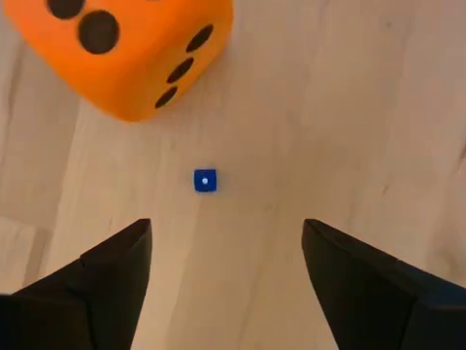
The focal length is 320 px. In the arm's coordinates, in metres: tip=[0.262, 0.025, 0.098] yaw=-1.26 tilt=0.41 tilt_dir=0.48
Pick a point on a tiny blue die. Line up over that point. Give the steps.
Tiny blue die: at (205, 182)
Going straight down, the gripper lands at: (222, 215)
Error right in the picture ≈ -0.011 m
Error up in the picture ≈ 0.021 m
Picture right, in the arm's axes = (cos(yaw), sin(yaw)) = (cos(-1.26), sin(-1.26)) = (0.306, -0.952)
Picture up, in the arm's axes = (-sin(yaw), cos(yaw)) = (0.952, 0.306)
Move = error right * picture right + error up * picture up = -0.011 * (0.306, -0.952) + 0.021 * (0.952, 0.306) = (0.017, 0.017) m
New position = tip + move = (0.262, 0.025) + (0.017, 0.017) = (0.279, 0.042) m
Length of the move = sqrt(0.017^2 + 0.017^2) = 0.024 m
Lined up before the move (within 0.02 m)? 0.024 >= 0.02, so no
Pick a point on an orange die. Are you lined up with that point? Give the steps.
Orange die: at (124, 49)
Going straight down, the gripper lands at: (222, 215)
Error right in the picture ≈ -0.039 m
Error up in the picture ≈ 0.072 m
Picture right, in the arm's axes = (cos(yaw), sin(yaw)) = (cos(-1.26), sin(-1.26)) = (0.306, -0.952)
Picture up, in the arm's axes = (-sin(yaw), cos(yaw)) = (0.952, 0.306)
Move = error right * picture right + error up * picture up = -0.039 * (0.306, -0.952) + 0.072 * (0.952, 0.306) = (0.057, 0.059) m
New position = tip + move = (0.262, 0.025) + (0.057, 0.059) = (0.319, 0.084) m
Length of the move = sqrt(0.057^2 + 0.059^2) = 0.082 m
Lined up (within 0.02 m)? 0.082 >= 0.02, so no
